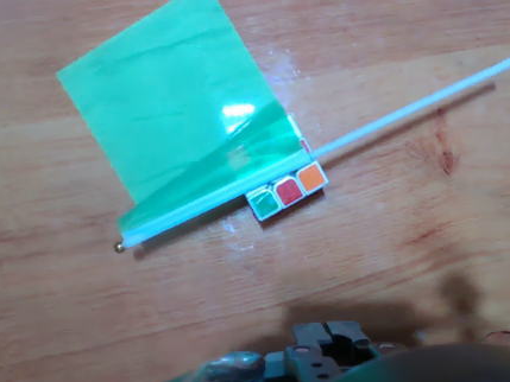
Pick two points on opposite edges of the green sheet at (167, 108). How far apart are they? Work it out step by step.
Physical span ≈ 13.3 cm
Edges: (98, 138), (259, 71)
Apparent span = √((259 − 98)² + (138 − 71)²) = 174 px
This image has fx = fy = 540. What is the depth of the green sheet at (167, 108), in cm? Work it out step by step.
Depth = focal length × physical span / apparent span = 540 × 13.3 / 174 = 41.3 cm
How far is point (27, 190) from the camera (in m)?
0.415
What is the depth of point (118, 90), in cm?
41.2
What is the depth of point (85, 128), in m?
0.414
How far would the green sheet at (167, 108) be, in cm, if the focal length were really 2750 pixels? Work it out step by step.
Depth = focal length × physical span / apparent span = 2750 × 13.3 / 174 = 210.2 cm
